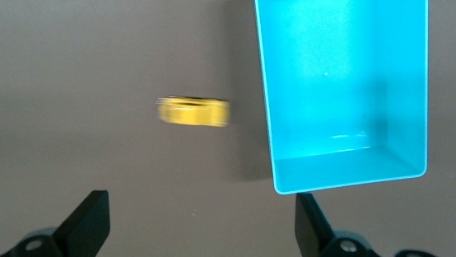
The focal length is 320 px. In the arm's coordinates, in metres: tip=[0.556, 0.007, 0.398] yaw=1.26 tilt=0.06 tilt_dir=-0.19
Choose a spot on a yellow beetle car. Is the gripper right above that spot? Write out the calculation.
Yellow beetle car: pixel (181, 110)
Spot straight below the gripper: (216, 77)
Error right in the picture ≈ -0.063 m
Error up in the picture ≈ -0.056 m
Picture right, in the arm's axes = (cos(yaw), sin(yaw)) = (cos(1.26), sin(1.26)) = (0.306, 0.952)
Picture up, in the arm's axes = (-sin(yaw), cos(yaw)) = (-0.952, 0.306)
Move = error right * picture right + error up * picture up = -0.063 * (0.306, 0.952) + (-0.056) * (-0.952, 0.306) = (0.034, -0.077) m
Goal = tip + move = (0.556, 0.007) + (0.034, -0.077) = (0.590, -0.070) m
Length of the move = sqrt(0.034^2 + (-0.077)^2) = 0.084 m
Lined up (within 0.02 m)? 0.084 >= 0.02, so no
